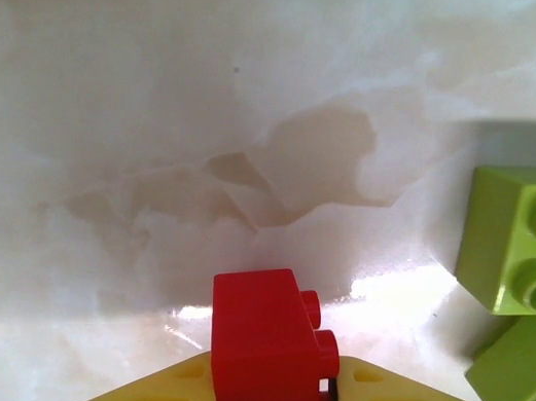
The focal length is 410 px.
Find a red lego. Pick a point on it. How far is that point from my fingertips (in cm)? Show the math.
Where the fingertips would meet: at (280, 376), depth ≈ 9.4 cm
Red lego: at (271, 359), depth ≈ 7.0 cm
Ahead = object depth - fingertip depth = 7.0 - 9.4 = -2.4 cm
Right of the fingertips ≈ -0.2 cm
Down from the fingertips ≈ -1.2 cm
Distance = √(ahead² + right² + down²) = √((-2.4)² + (-0.2)² + (-1.2)²) = 2.7 cm
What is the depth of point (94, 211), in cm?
9.9
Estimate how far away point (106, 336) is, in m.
0.111
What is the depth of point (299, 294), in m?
0.089
